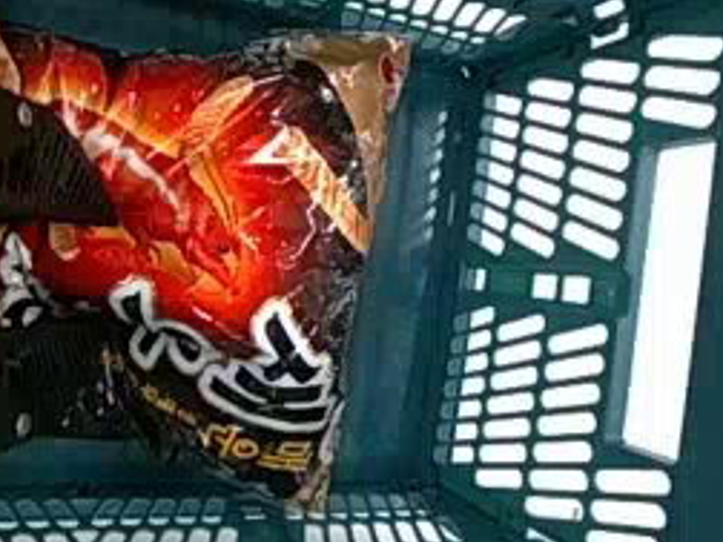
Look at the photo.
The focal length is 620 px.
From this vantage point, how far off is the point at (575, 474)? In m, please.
Around 0.205 m
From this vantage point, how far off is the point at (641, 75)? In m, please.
Around 0.201 m
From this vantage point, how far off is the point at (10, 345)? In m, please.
Around 0.136 m
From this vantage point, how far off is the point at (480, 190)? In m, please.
Around 0.271 m
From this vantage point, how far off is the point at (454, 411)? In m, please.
Around 0.267 m
